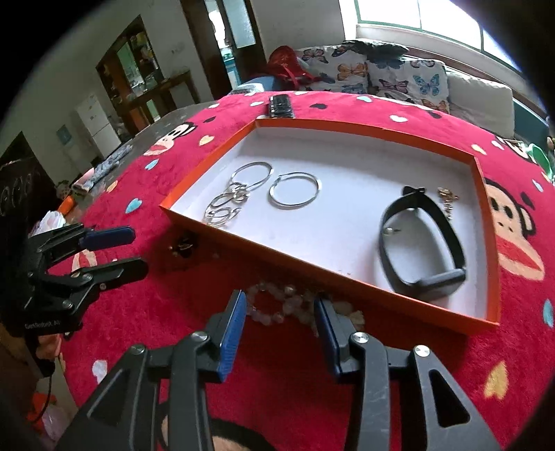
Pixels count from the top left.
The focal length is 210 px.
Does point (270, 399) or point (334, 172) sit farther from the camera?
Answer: It's point (334, 172).
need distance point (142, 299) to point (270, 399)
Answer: Roughly 14.0 centimeters.
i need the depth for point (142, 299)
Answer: Close to 16.2 centimeters.
